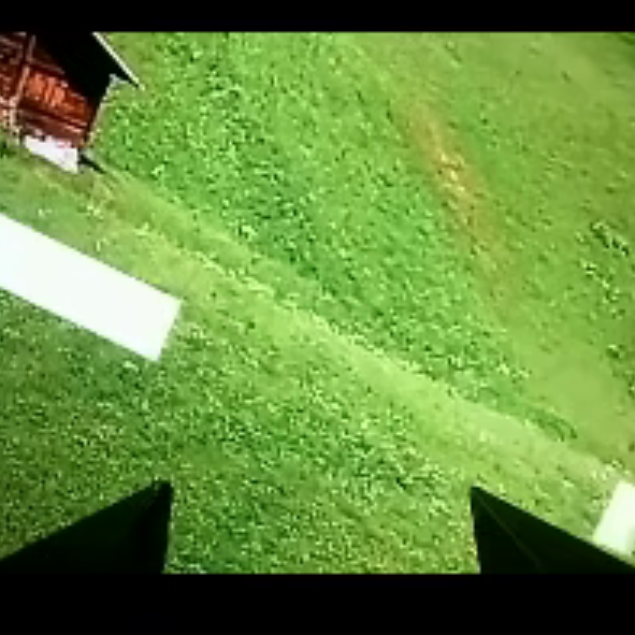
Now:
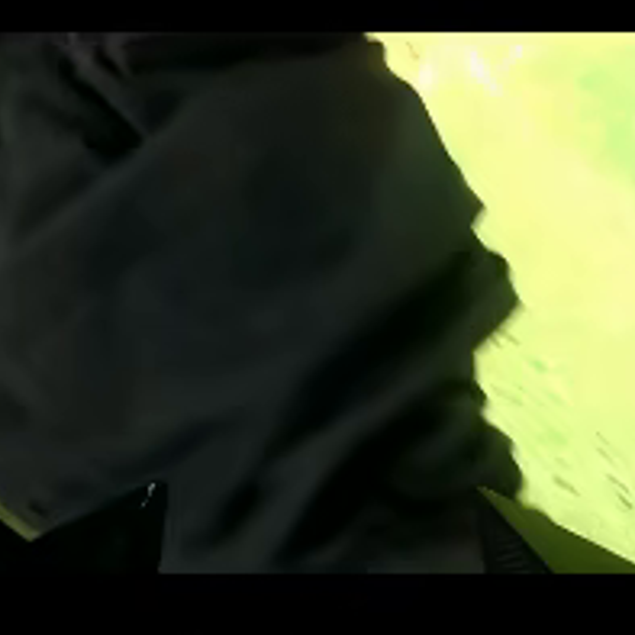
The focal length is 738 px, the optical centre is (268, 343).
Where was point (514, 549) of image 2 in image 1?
on the gripper
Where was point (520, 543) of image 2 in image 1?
on the gripper
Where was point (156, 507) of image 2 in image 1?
on the gripper
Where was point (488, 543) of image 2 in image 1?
on the gripper
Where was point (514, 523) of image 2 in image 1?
on the gripper
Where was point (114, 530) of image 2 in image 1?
on the gripper
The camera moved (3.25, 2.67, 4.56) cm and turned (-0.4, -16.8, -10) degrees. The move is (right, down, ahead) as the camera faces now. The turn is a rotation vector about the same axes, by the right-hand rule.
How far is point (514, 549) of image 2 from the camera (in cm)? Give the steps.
Same point in image 1: it moves with the camera, so can't triangulate
Depth by eye ≈ 16.2 cm
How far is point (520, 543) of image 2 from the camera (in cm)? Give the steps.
Same point in image 1: it moves with the camera, so can't triangulate
Depth by eye ≈ 15.8 cm
